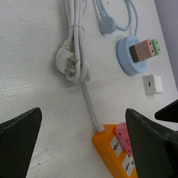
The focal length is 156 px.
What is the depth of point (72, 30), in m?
0.26
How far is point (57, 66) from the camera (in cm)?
23.9
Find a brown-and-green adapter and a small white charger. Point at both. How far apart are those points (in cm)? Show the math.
Brown-and-green adapter: at (144, 50), depth ~ 35.0 cm
Small white charger: at (153, 84), depth ~ 44.2 cm
Difference in the image plane ~ 9.2 cm
Depth difference = 44.2 - 35.0 = 9.2 cm
Straight-line distance = sqrt(difference in the image plane**2 + depth difference**2) = sqrt(9.2**2 + 9.2**2) = 13.0 cm
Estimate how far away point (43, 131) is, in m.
0.22
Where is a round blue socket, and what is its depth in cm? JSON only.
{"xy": [125, 63], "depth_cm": 37.5}
